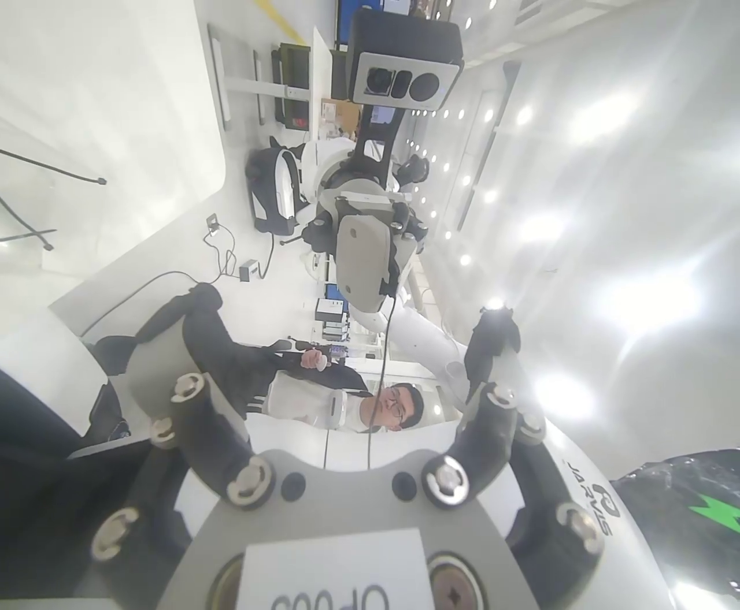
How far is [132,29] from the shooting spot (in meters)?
0.286

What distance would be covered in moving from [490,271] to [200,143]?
5213 millimetres

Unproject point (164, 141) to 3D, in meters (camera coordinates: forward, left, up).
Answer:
(0.345, 0.256, 0.216)

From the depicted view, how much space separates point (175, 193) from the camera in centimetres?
37.5

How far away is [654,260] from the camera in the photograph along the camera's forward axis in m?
2.952

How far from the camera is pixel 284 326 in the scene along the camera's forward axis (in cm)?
347.6

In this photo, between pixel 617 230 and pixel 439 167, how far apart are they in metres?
3.893

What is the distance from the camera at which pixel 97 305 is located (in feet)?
3.221

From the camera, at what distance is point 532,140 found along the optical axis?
4.268 meters

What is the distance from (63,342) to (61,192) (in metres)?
0.502

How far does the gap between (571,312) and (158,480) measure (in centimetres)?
473.8

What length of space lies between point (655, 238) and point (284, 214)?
412.5 cm

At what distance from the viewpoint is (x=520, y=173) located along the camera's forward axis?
443.3cm

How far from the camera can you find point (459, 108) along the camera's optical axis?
5681 millimetres

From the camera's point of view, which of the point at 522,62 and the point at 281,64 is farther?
the point at 522,62

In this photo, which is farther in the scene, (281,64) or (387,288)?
(281,64)

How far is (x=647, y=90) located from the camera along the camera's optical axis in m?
3.098

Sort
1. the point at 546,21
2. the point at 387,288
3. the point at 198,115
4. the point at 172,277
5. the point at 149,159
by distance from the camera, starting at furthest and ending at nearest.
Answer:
the point at 546,21
the point at 172,277
the point at 198,115
the point at 149,159
the point at 387,288

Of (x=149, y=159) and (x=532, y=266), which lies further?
(x=532, y=266)

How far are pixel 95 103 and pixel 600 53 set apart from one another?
5.841 meters

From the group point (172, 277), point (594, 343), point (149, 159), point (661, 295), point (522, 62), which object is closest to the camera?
point (149, 159)

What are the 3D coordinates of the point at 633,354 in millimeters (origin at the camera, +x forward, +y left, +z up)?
(3044, -3286, -608)

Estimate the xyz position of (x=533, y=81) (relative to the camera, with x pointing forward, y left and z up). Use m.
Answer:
(4.338, -2.990, 3.736)
